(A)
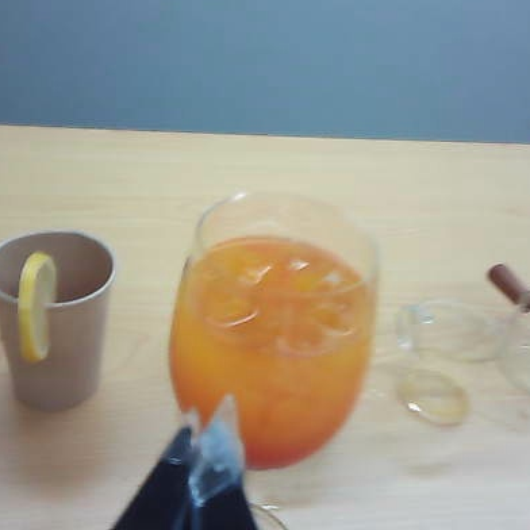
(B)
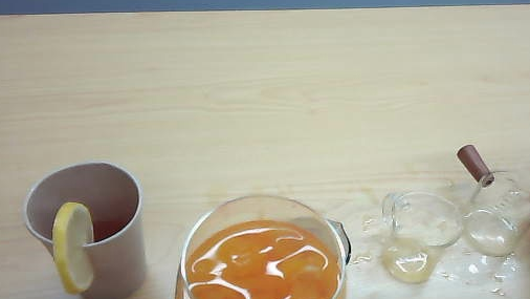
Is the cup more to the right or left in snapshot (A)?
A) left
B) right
A

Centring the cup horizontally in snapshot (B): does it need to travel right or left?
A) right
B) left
B

